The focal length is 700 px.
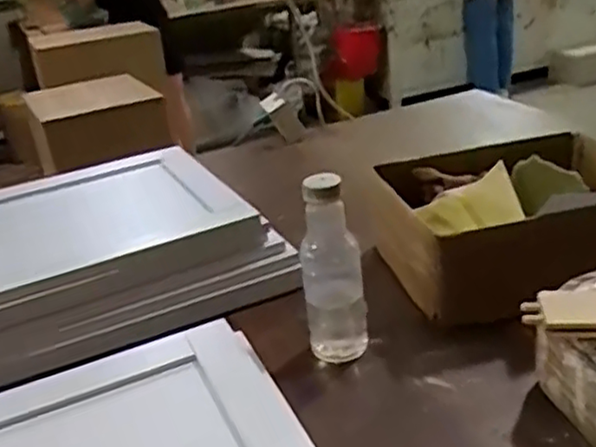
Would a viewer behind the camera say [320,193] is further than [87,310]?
No

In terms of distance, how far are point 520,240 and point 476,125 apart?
2.747ft

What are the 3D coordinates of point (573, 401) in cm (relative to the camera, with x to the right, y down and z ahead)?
(23.9, 15.4, 59.4)

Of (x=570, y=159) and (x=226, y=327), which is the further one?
(x=570, y=159)

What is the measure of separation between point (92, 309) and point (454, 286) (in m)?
0.407

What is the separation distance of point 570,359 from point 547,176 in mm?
352

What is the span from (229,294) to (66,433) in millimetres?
287

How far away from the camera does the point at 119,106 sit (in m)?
1.779

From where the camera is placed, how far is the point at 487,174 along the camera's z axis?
87.3cm

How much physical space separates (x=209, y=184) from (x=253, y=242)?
0.303m

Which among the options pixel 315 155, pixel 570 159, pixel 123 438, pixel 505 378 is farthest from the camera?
pixel 315 155

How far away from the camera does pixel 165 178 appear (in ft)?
3.541

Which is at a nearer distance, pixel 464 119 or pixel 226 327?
pixel 226 327

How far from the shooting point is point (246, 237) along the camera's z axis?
2.797 ft

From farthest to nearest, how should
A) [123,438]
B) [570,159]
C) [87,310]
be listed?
[570,159] → [87,310] → [123,438]

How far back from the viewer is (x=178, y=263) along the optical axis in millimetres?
839

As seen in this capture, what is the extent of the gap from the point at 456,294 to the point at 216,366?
270mm

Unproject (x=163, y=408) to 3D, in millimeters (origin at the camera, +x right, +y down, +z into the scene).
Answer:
(-121, 167, 632)

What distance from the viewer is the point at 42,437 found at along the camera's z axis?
618 millimetres

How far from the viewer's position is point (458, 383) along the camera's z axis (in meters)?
0.693

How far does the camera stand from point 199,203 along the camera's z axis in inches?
44.93

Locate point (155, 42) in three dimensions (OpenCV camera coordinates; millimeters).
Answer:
(-386, -490, 1904)

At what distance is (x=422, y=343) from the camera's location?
758mm
